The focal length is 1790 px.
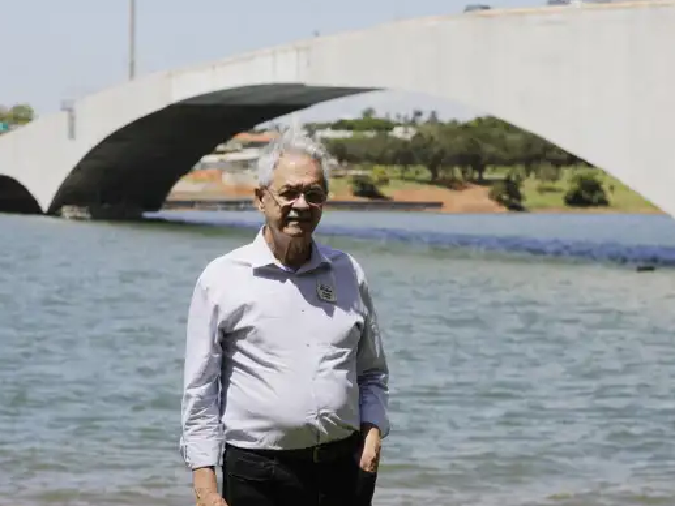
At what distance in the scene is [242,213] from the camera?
79.1 meters

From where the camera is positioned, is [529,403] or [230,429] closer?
[230,429]

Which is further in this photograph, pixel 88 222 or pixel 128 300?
pixel 88 222

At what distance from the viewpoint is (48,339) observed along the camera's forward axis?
21.3 meters

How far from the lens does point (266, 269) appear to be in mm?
4975

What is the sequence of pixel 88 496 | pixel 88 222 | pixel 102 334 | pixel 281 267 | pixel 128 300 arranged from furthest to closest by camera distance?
pixel 88 222, pixel 128 300, pixel 102 334, pixel 88 496, pixel 281 267

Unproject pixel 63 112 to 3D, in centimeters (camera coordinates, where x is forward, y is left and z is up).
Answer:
(6126, 938, 480)

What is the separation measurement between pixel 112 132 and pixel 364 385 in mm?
52369

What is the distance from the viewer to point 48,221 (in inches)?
2399

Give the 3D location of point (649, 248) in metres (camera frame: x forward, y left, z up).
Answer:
(45.15, -7.89, 0.12)

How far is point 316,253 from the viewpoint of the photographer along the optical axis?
5052 mm

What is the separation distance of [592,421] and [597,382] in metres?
2.82

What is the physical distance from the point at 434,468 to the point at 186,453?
6.92 m

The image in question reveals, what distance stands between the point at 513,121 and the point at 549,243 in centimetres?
898

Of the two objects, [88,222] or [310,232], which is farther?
[88,222]

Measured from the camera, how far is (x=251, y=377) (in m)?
4.99

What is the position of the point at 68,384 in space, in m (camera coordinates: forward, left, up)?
(16.86, 2.53, -1.24)

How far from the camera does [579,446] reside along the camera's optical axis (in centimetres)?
1291

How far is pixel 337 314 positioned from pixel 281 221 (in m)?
0.31

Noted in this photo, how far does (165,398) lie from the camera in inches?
613

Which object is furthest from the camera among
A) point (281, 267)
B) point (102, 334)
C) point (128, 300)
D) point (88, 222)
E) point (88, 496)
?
point (88, 222)

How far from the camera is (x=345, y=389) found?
5019 mm

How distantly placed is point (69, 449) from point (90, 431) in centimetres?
96
